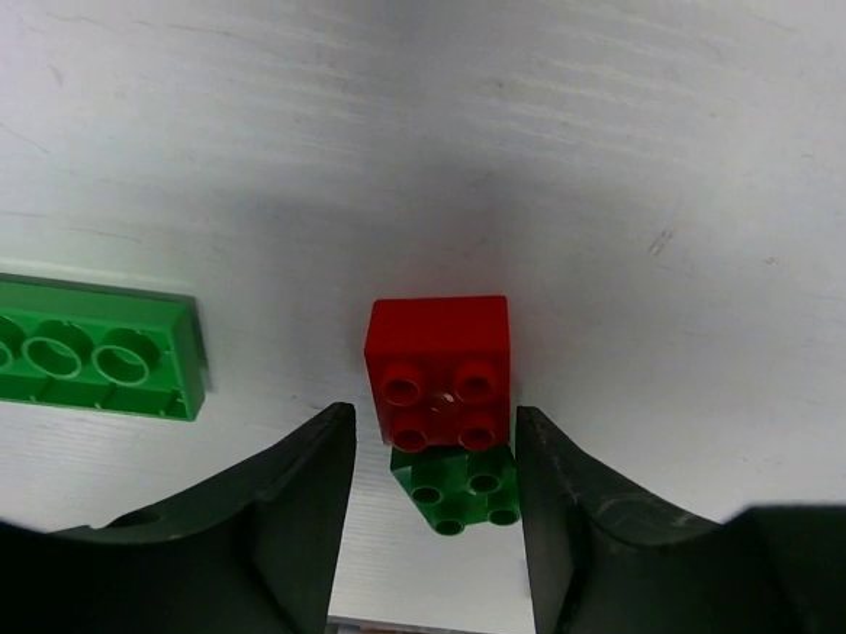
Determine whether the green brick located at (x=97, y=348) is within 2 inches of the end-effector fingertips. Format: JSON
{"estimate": false}
